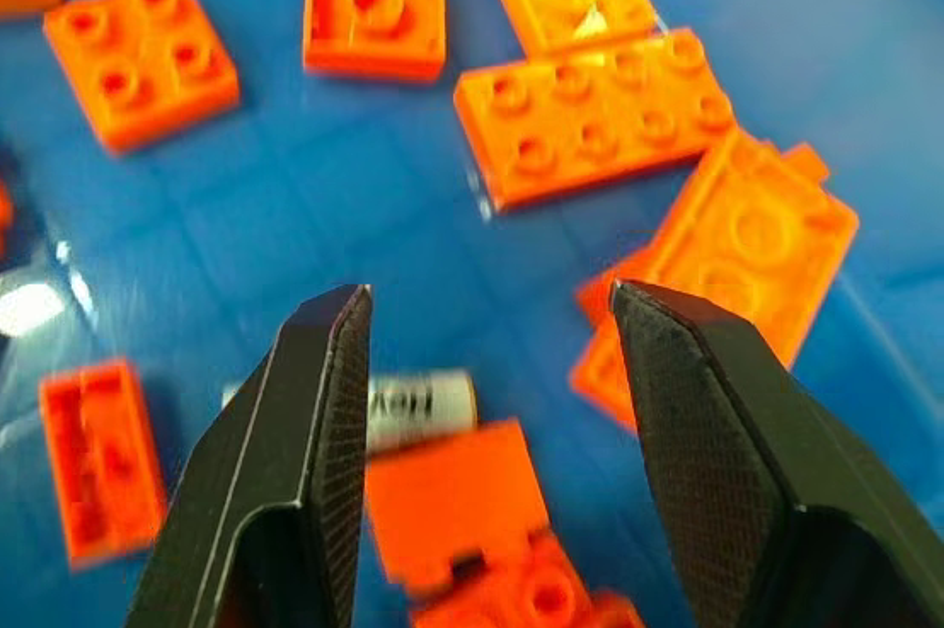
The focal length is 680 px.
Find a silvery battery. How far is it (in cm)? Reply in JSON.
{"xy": [416, 409], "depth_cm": 12.8}
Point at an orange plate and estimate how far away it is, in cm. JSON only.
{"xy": [374, 0], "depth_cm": 15.8}
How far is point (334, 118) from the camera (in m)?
0.155
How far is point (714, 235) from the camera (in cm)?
13.8
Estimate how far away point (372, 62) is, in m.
0.153
